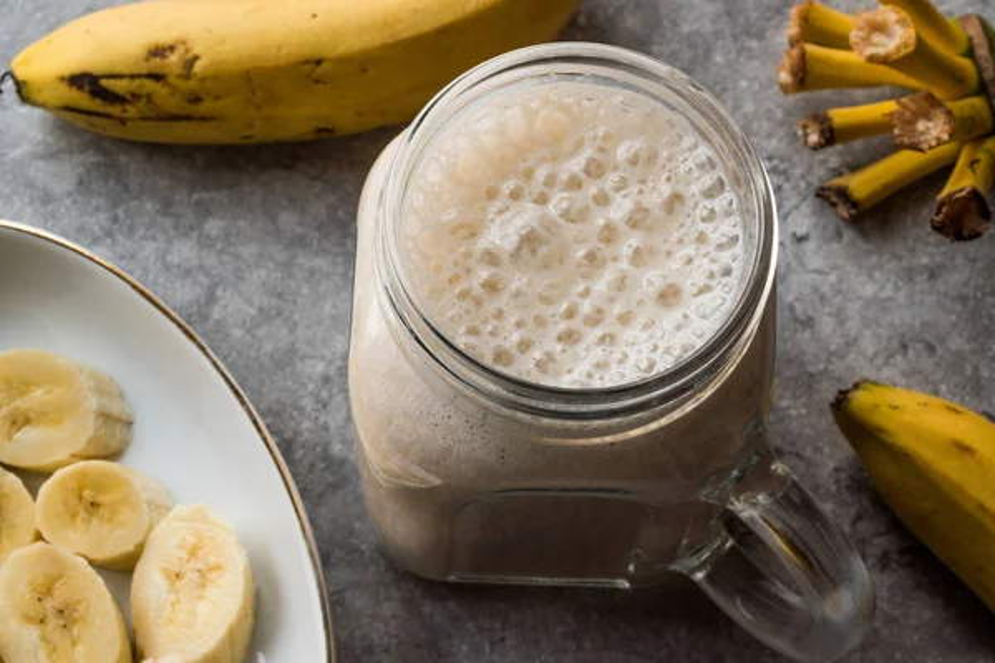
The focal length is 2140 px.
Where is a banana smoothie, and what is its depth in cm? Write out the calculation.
Position in the image: (564, 319)
Edge pixels: (514, 577), (594, 85)
Apparent size = sqrt((594 - 514)^2 + (577 - 85)^2) = 498 px
Physical size ≈ 9.7 cm
Distance from the camera = focal length * physical size / apparent size = 2140 * 9.7 / 498 = 41.7 cm
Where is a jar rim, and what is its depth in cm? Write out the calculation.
Position in the image: (551, 393)
Edge pixels: (398, 145), (747, 333)
Apparent size = sqrt((747 - 398)^2 + (333 - 145)^2) = 396 px
Physical size ≈ 7.3 cm
Distance from the camera = focal length * physical size / apparent size = 2140 * 7.3 / 396 = 39.4 cm
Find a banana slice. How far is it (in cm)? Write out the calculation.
Position in the image: (101, 511)
Edge pixels: (37, 506), (165, 516)
Apparent size = sqrt((165 - 37)^2 + (516 - 506)^2) = 128 px
Physical size ≈ 2.8 cm
Distance from the camera = focal length * physical size / apparent size = 2140 * 2.8 / 128 = 46.8 cm
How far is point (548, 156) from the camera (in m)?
0.42
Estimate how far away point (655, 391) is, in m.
0.38
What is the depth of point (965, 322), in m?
0.51
